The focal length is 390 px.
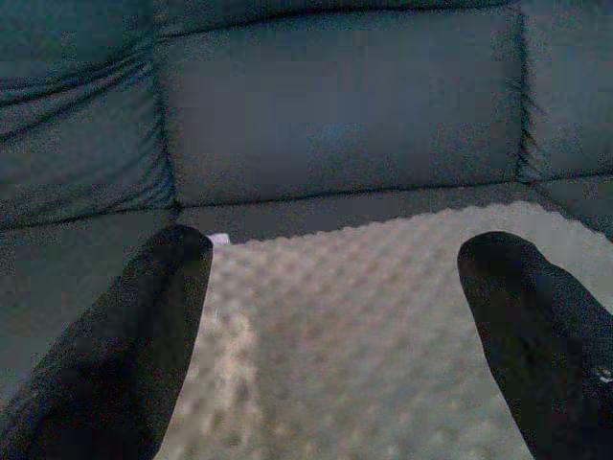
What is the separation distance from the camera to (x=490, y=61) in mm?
542

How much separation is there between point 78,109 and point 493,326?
0.57 m

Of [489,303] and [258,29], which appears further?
[258,29]

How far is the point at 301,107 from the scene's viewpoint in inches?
20.77

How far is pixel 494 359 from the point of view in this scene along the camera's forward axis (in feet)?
0.28

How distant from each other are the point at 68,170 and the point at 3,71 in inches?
5.11

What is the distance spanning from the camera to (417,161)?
551 mm

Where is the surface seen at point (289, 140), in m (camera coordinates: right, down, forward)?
(-0.027, -0.121, 0.533)

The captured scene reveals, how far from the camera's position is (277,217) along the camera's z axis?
51.6 cm

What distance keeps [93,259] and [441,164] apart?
1.552 feet

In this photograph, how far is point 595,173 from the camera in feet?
1.90

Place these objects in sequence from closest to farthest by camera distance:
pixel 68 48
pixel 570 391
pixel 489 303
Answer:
pixel 570 391 < pixel 489 303 < pixel 68 48

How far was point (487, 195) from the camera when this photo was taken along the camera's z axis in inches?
21.51

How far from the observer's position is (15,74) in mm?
470

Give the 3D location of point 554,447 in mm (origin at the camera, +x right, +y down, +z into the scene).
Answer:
(42, 37, 66)

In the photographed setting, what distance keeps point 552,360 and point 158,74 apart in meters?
0.59

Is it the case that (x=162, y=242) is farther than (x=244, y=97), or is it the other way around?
(x=244, y=97)

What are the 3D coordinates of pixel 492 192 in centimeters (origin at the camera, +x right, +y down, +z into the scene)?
(26.3, -5.3, 55.5)

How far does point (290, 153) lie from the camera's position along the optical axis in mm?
536

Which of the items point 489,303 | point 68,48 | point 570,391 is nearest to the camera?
point 570,391

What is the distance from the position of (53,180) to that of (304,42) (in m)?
0.38

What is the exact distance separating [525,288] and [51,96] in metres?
0.59

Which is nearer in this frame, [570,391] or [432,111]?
[570,391]
